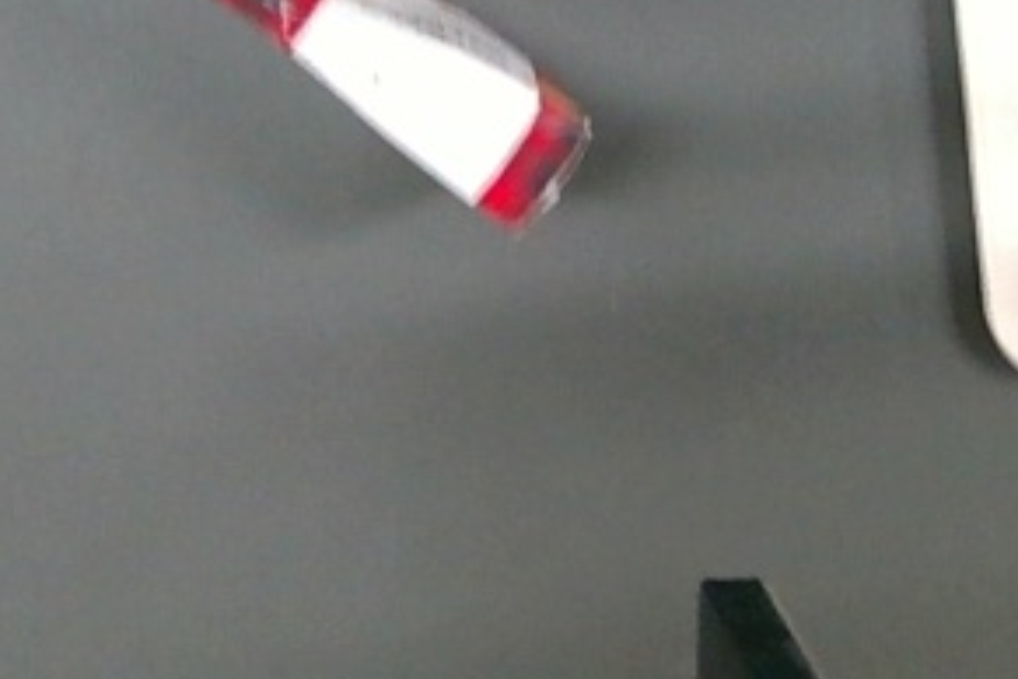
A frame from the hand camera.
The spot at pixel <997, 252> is 0.0 cm above the tabletop.
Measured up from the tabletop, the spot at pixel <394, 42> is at 10.3 cm.
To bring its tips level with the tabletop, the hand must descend 36.1 cm.
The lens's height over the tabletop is 51.4 cm.
